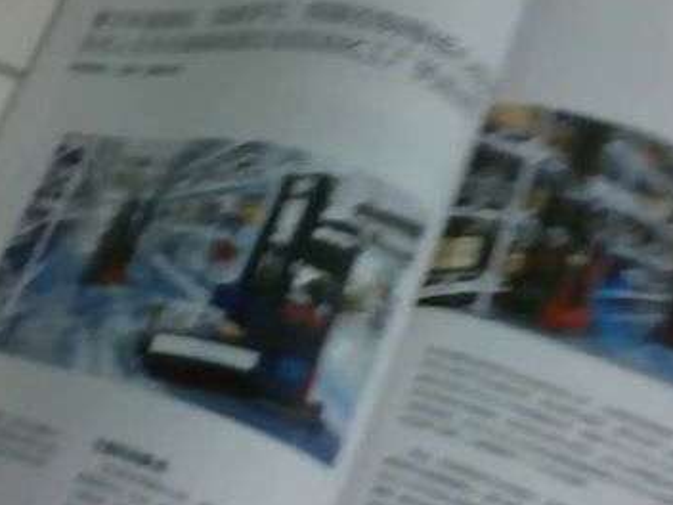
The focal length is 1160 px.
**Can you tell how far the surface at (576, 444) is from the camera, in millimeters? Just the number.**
348

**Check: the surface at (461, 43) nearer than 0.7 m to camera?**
yes

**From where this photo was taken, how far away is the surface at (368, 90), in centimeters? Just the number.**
42.4

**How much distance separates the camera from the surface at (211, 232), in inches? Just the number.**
15.4

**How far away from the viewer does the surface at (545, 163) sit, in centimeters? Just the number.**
39.7

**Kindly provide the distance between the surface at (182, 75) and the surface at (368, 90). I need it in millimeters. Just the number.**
71

